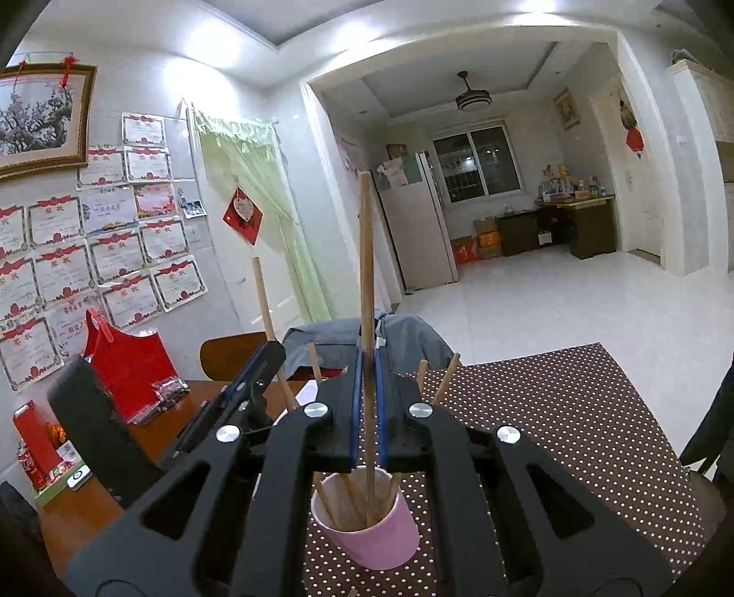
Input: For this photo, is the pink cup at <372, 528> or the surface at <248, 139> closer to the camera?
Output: The pink cup at <372, 528> is closer to the camera.
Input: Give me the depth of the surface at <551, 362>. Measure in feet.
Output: Somewhere near 1.4 feet.
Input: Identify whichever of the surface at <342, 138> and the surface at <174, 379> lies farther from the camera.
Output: The surface at <342, 138>.
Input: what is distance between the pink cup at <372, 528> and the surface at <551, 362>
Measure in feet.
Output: Best guess: 1.4 feet.
